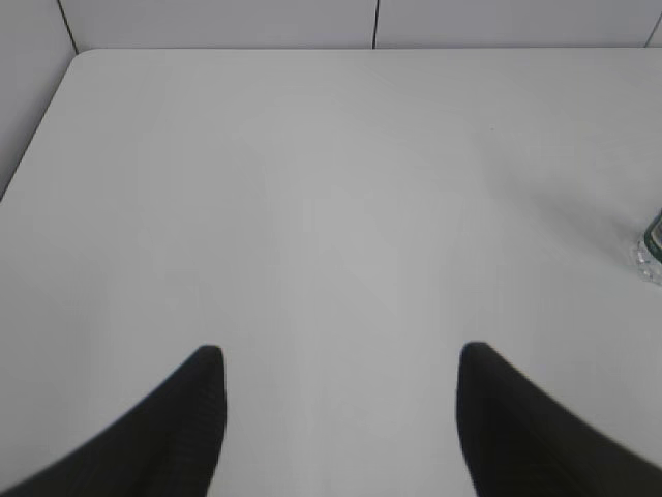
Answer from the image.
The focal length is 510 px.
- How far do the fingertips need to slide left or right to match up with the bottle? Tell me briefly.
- Something like 27.2 cm right.
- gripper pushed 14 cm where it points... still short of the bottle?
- yes
